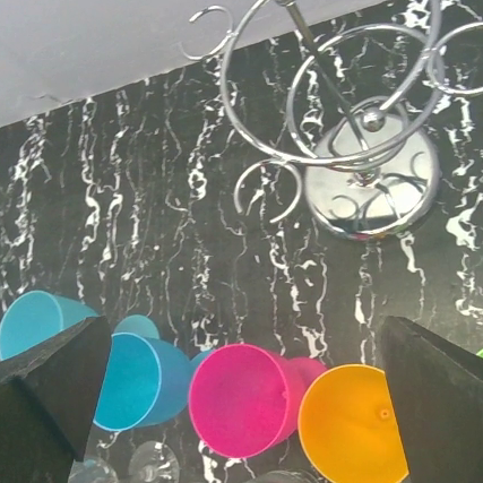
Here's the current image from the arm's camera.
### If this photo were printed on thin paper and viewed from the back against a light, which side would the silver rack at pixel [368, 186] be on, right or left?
Left.

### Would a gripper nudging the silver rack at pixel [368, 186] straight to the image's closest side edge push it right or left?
Right.

